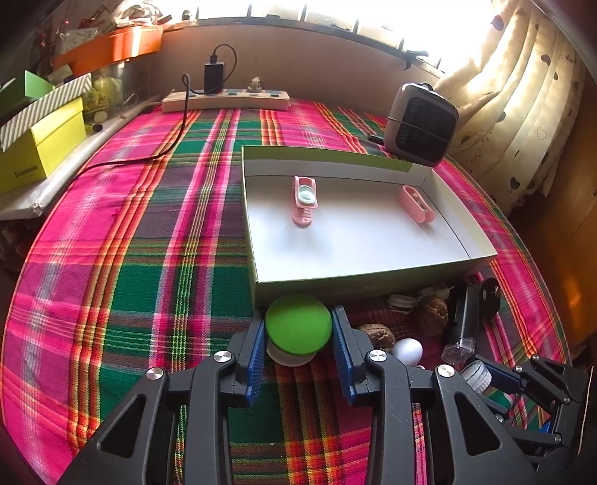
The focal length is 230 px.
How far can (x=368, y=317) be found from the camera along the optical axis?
14.8cm

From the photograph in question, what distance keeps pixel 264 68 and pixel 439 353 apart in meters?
0.649

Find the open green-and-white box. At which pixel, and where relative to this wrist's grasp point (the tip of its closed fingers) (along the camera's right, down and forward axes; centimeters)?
[358,284], offset (3.5, -1.7, -0.2)

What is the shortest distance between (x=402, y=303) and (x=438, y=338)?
46 millimetres

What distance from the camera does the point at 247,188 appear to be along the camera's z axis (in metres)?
0.203

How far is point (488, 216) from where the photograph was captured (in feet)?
0.989

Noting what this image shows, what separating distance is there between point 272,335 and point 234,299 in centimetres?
4.9

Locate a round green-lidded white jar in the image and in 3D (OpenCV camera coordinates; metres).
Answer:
(299, 327), at (0.000, 0.034, 0.104)

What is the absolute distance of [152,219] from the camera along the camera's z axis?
0.165 m

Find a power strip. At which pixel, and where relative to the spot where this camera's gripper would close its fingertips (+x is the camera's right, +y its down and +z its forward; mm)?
[226, 101], offset (-134, -320, 216)

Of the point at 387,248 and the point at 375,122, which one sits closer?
the point at 387,248

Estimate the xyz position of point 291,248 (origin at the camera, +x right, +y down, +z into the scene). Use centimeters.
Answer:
(-0.5, -0.4, 16.9)

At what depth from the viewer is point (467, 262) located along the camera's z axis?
0.155m

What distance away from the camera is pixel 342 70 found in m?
0.452

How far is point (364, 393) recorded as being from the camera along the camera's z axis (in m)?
0.065

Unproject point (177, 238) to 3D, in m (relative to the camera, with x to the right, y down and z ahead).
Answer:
(-0.092, -0.012, 0.159)

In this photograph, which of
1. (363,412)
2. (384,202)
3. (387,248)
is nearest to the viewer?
(363,412)

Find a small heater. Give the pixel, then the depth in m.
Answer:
(420, 125), 0.282 m

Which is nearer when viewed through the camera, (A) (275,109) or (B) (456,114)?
(B) (456,114)

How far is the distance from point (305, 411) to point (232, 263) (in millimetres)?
106

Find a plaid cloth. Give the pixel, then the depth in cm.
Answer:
[131,261], 13.8 cm

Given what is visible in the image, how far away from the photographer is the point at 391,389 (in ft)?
0.195
